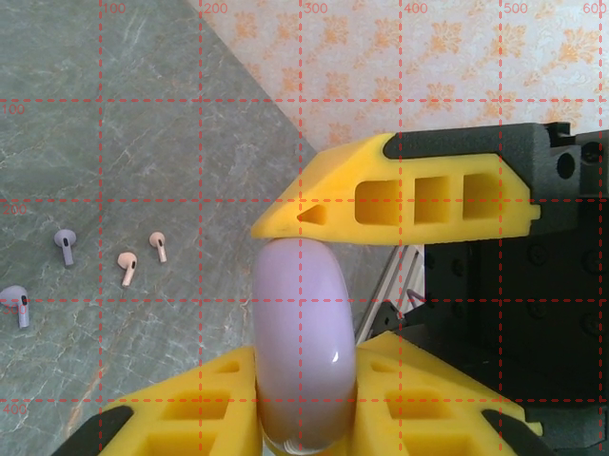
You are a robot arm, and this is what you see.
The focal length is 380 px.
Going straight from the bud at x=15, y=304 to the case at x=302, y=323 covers 0.30 metres.
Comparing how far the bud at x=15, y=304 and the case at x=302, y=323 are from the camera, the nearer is the case.
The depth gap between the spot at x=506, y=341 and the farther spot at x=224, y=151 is 0.42 metres.
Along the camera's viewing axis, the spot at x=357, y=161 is 0.08 metres out.
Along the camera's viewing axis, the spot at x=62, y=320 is 0.30 metres out.
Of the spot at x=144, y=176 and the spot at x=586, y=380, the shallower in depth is the spot at x=586, y=380.
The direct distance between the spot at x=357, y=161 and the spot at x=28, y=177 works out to 0.37 metres.
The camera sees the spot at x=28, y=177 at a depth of 0.34 metres.
